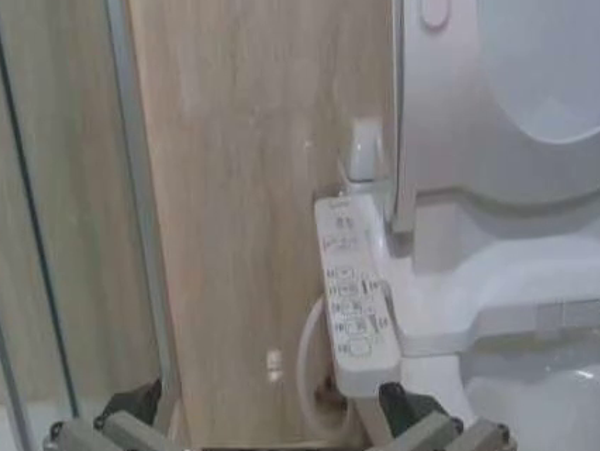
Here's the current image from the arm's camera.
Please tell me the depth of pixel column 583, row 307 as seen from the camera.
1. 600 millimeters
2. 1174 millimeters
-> 1.
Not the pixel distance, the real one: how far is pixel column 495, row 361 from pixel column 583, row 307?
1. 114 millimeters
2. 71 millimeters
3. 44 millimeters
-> 1.
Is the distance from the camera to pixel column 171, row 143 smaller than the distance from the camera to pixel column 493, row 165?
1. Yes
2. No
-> 2.
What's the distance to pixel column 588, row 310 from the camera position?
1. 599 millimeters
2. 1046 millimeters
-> 1.
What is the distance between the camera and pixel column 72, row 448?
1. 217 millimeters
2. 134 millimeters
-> 2.
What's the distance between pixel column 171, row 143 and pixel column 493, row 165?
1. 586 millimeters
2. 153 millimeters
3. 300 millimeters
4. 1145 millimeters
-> 1.
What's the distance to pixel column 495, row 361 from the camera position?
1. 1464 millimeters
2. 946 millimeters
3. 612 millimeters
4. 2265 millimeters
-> 3.
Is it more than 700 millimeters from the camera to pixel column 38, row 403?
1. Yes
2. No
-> 2.
